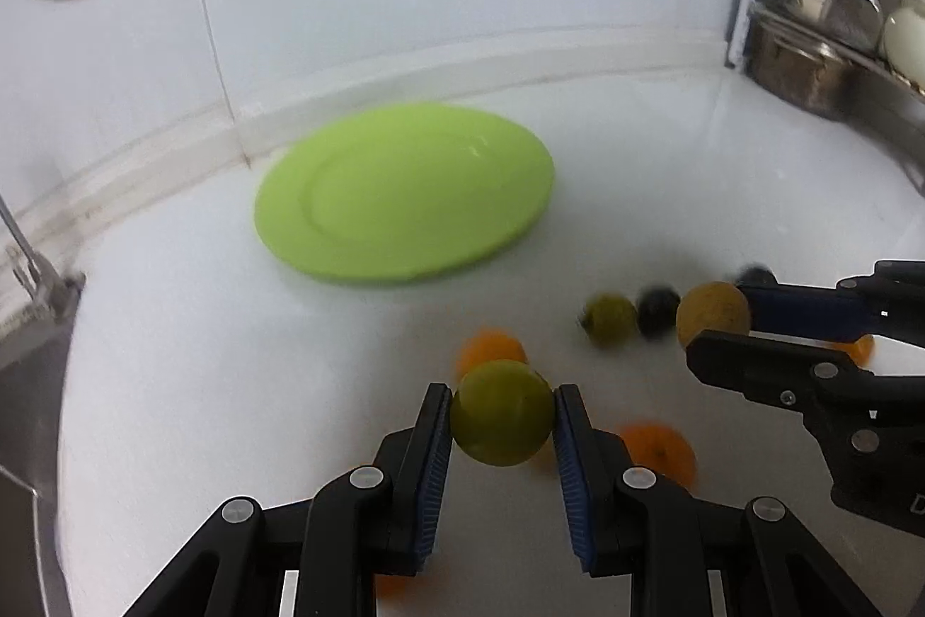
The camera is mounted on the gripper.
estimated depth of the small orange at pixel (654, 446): 0.149 meters.
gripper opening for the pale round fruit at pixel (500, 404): 0.027 meters.
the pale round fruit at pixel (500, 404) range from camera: 0.105 meters.
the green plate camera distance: 0.302 meters.
